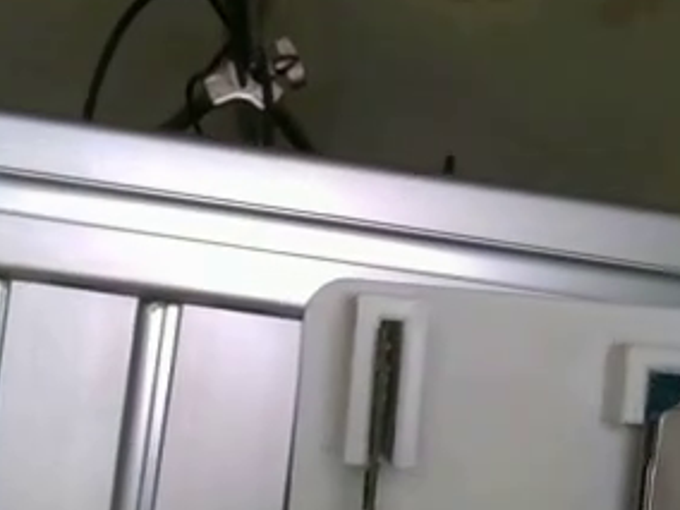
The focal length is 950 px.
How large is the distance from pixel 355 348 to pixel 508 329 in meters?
0.04

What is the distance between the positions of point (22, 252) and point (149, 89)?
2.973 ft

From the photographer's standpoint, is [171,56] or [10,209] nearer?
[10,209]

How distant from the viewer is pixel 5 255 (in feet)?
0.71

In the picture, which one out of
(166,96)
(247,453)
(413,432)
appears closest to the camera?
(413,432)

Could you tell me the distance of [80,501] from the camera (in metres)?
0.21

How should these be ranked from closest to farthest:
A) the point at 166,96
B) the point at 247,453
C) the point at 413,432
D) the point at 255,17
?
the point at 413,432, the point at 247,453, the point at 255,17, the point at 166,96

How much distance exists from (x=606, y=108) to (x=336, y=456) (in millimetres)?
1008

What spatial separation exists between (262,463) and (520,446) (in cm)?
6.0

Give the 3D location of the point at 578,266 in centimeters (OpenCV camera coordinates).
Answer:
(5.7, 0.3, 23.1)

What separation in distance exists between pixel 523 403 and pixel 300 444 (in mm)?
52

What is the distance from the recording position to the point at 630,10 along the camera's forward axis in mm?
1171

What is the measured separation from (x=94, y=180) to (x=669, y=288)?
0.458ft

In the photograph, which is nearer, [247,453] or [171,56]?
[247,453]

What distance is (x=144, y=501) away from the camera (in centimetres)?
21.5

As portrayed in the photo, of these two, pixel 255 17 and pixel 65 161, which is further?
pixel 255 17

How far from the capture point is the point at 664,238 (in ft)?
0.76

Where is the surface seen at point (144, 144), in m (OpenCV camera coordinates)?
(-0.046, -0.025, 0.223)

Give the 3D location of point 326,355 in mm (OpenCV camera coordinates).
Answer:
(-3, 23, 213)

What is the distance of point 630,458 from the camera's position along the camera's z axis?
0.21 m

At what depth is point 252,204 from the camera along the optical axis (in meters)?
0.22

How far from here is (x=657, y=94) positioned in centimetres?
115.4

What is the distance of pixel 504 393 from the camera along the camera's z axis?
0.22 metres
